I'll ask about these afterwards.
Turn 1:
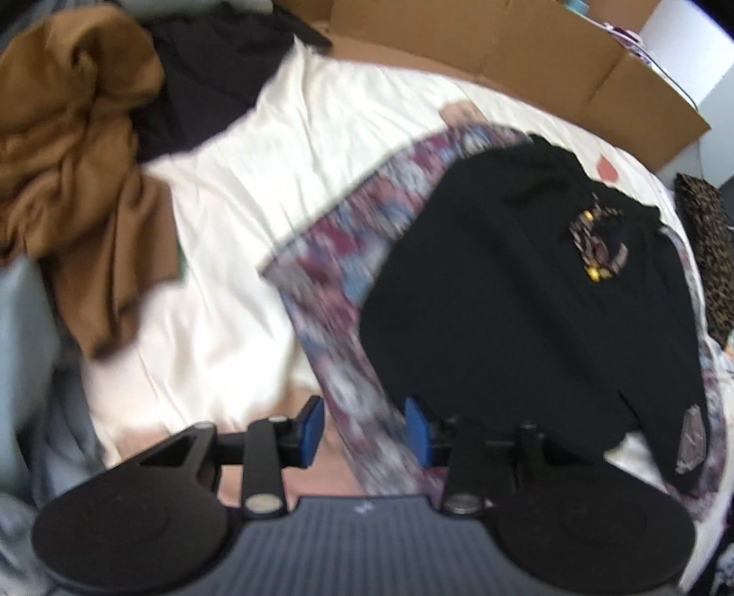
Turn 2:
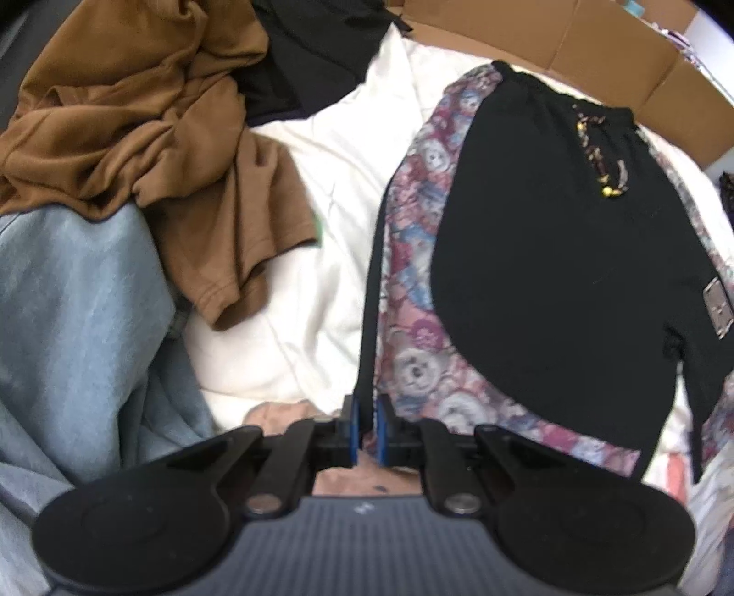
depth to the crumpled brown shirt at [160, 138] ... 0.16 meters
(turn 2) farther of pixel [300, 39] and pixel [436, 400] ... Pixel [300, 39]
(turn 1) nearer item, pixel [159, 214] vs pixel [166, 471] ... Pixel [166, 471]
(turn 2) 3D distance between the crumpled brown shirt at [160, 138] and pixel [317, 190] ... 0.13 meters
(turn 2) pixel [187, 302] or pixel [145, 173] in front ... Pixel [145, 173]
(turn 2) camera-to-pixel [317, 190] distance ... 0.26 meters
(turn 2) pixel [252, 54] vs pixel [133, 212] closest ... Pixel [133, 212]
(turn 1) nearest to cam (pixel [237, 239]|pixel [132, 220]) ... Pixel [132, 220]
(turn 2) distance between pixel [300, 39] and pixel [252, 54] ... 0.06 meters
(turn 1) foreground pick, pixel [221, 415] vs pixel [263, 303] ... Pixel [221, 415]
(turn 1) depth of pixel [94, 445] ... 0.18 meters
